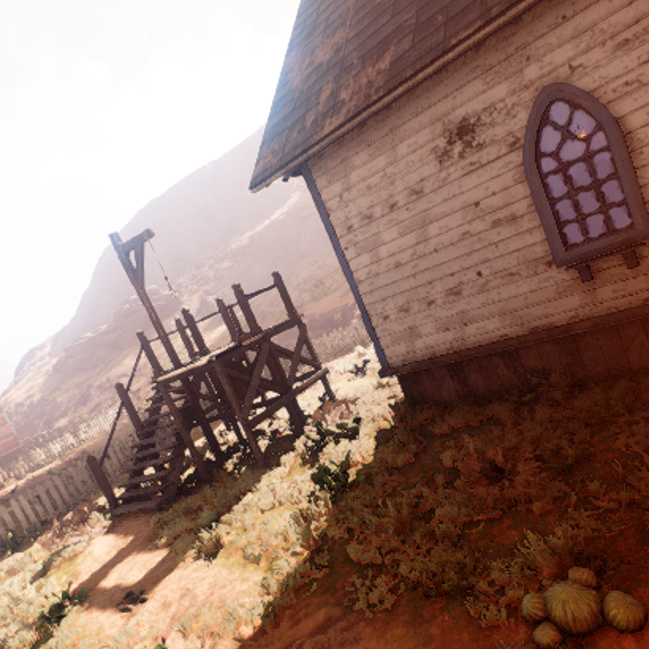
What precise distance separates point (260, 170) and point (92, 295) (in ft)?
227

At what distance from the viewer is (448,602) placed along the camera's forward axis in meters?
4.04

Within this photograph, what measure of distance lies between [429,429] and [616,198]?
36.3 feet

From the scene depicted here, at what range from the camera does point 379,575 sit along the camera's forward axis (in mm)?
4851

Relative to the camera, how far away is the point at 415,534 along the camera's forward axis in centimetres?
508

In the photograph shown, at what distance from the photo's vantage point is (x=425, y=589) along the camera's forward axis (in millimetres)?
4264

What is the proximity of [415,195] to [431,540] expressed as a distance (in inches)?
206

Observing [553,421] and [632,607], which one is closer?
[632,607]

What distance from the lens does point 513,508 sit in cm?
481

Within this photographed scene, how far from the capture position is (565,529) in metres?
4.32

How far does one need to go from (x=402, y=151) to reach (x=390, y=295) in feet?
7.58

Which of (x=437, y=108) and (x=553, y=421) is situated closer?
(x=553, y=421)

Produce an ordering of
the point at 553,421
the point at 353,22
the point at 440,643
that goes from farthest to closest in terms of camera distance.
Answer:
the point at 353,22, the point at 553,421, the point at 440,643

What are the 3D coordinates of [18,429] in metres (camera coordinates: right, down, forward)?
(-29.45, 10.27, 48.18)

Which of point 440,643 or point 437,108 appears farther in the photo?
point 437,108

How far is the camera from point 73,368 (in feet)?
176

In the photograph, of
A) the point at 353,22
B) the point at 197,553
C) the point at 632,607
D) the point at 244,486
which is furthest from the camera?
the point at 353,22

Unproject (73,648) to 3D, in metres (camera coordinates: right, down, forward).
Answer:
(-3.00, 3.88, 5.75)

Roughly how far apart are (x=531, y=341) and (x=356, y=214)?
3.53 meters

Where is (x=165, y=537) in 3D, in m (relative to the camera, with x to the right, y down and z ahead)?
(-2.56, 3.44, 7.89)

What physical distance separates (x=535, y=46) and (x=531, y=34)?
158 mm

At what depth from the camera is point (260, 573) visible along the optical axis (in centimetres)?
583

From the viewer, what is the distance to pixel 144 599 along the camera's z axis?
6.35 meters
